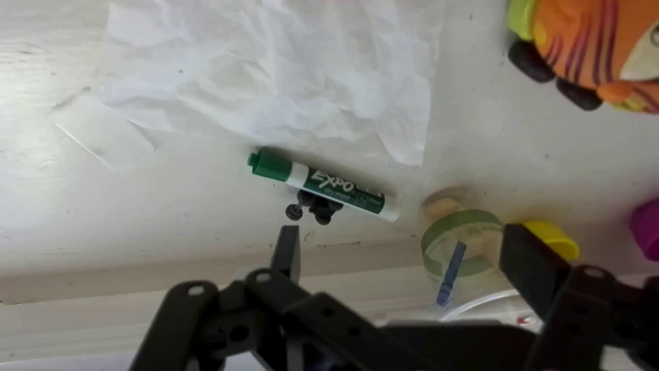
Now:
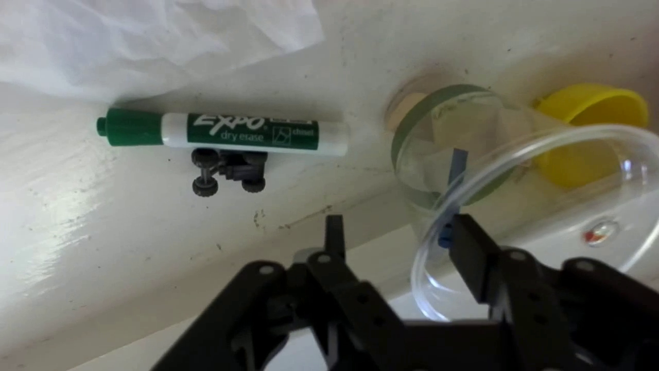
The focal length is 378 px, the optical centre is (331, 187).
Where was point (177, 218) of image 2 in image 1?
[254, 220]
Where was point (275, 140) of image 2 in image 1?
[356, 202]
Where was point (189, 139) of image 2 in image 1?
[304, 185]
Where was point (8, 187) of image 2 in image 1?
[156, 169]
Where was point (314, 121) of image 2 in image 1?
[382, 194]
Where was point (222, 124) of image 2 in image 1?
[328, 182]
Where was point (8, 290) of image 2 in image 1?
[103, 230]
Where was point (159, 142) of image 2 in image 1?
[284, 180]
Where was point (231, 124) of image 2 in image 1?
[333, 184]
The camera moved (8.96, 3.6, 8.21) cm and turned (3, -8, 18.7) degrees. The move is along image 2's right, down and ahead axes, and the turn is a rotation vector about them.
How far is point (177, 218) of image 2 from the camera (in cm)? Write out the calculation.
Same point in image 1: (254, 220)
Lens distortion: small
Corrected for the turn = (254, 220) rotated by (-3, 8, -18.7) degrees = (324, 253)
Parallax in x = 324 - 177 = 147 px
Pixels from centre = 324 - 331 = -7 px
Depth = (focal length * move right - pixels from centre * move ahead) / parallax = (378 * 8.96 - (-7) * 8.21) / 147 = (3386.88 - (-57.47)) / 147 = 3444.35 / 147 = 23.4 cm
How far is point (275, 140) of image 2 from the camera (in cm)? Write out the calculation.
Same point in image 1: (356, 202)
Lens distortion: small
Corrected for the turn = (356, 202) rotated by (-3, 8, -18.7) degrees = (416, 204)
Parallax in x = 416 - 275 = 141 px
Pixels from centre = 416 - 331 = 85 px
Depth = (focal length * move right - pixels from centre * move ahead) / parallax = (378 * 8.96 - 85 * 8.21) / 141 = (3386.88 - 697.85) / 141 = 2689.03 / 141 = 19.1 cm
